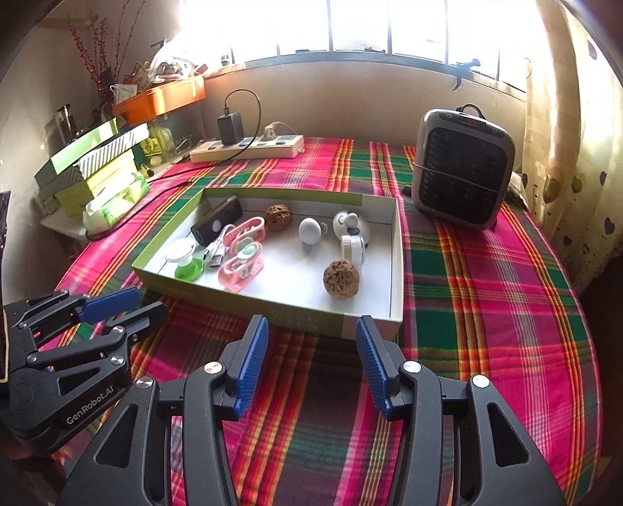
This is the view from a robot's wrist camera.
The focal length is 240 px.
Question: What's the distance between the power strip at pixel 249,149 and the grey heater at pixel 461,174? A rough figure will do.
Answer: 0.37 meters

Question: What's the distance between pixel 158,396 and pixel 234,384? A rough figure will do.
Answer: 0.03 meters

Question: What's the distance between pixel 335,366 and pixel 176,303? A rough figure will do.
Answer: 0.15 meters

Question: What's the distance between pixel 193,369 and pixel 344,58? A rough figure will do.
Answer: 0.63 meters

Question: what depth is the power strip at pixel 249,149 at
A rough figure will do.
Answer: 0.42 meters

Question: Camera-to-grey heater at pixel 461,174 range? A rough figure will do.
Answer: 0.21 meters

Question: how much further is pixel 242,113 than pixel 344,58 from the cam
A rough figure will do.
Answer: 0.15 meters

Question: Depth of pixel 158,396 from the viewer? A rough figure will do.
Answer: 0.06 meters

